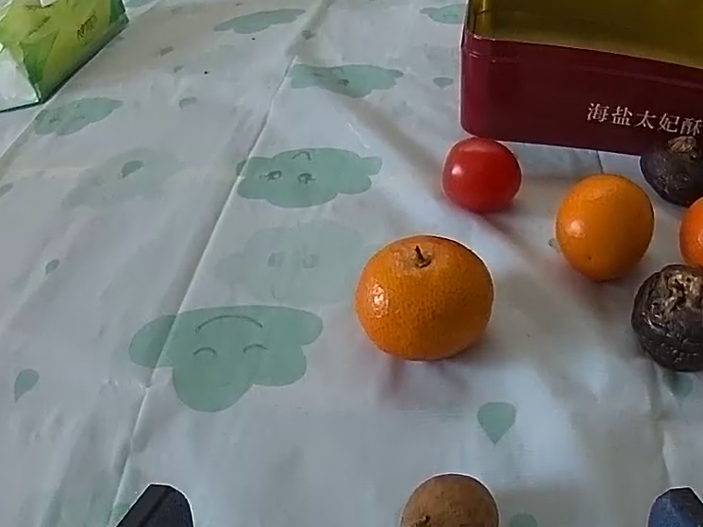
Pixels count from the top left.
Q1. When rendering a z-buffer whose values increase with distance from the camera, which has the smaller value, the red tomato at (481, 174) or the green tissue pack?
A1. the red tomato

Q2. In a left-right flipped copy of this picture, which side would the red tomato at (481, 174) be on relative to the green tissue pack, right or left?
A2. left

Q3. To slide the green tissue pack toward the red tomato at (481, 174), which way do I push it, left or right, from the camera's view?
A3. right

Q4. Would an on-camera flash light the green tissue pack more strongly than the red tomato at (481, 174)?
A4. no

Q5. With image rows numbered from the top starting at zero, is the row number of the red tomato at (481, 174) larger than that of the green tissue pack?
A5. yes

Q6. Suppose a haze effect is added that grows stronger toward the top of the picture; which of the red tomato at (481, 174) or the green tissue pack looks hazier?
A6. the green tissue pack

